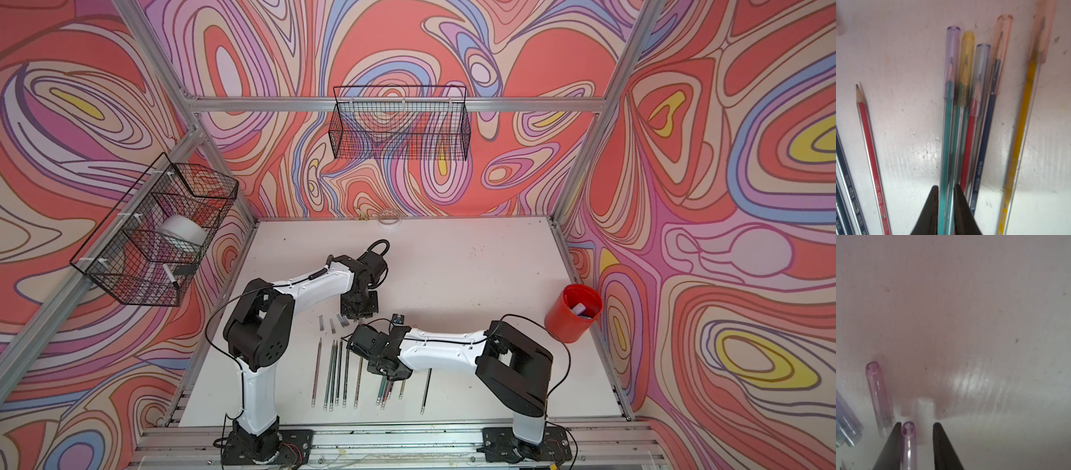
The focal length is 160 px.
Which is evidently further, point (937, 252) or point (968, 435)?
point (968, 435)

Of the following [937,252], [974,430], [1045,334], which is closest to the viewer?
[937,252]

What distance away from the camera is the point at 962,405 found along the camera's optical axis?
0.105m

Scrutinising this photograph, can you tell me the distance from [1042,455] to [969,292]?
0.120 meters

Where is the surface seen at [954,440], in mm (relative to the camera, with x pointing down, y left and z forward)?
(57, 1, 116)

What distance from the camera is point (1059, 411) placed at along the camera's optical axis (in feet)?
0.377

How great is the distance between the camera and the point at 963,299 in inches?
3.06

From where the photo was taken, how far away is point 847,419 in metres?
0.096

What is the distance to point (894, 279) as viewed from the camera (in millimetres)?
68

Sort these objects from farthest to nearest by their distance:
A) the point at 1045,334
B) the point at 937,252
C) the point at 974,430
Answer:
the point at 974,430 > the point at 1045,334 > the point at 937,252

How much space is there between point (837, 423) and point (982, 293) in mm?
119

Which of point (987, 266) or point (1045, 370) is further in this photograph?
point (1045, 370)

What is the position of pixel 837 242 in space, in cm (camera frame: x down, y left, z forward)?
(-4.6, 5.1, 5.8)

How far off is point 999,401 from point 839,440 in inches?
4.34

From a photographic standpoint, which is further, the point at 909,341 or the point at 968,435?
the point at 968,435

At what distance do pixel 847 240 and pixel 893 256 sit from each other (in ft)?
0.070

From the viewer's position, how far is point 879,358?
83 mm

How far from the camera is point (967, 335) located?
0.281 feet

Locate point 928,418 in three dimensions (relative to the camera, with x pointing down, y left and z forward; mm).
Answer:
(41, 17, 105)

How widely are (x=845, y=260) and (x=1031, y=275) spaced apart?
0.085 metres

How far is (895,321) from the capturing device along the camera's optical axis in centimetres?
7.6

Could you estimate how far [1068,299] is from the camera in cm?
8.6

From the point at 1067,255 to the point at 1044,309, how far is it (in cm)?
2.2
